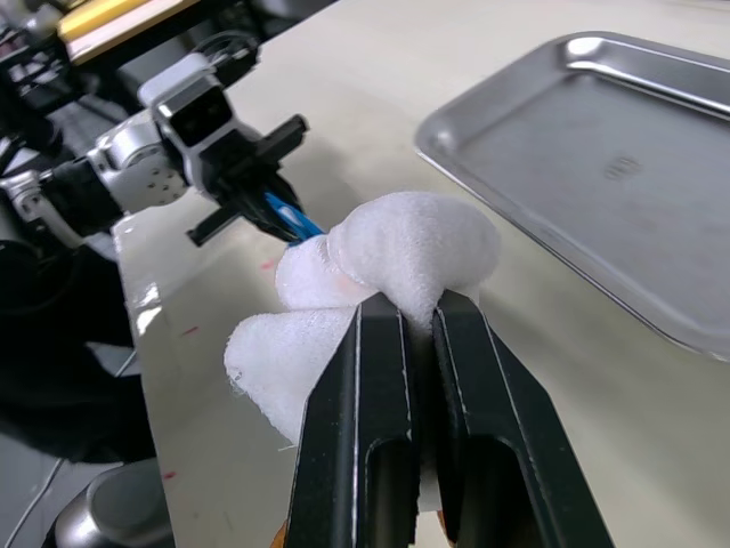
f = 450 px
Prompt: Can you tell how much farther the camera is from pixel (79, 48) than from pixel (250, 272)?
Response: 870 millimeters.

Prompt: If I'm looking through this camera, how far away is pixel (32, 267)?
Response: 358 millimeters.

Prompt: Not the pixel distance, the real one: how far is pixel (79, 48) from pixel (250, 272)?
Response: 1280 millimeters.

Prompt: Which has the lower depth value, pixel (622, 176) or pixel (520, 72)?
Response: Pixel (622, 176).

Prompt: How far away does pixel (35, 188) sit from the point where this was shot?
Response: 345 millimeters.

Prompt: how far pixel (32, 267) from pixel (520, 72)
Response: 450 millimeters.

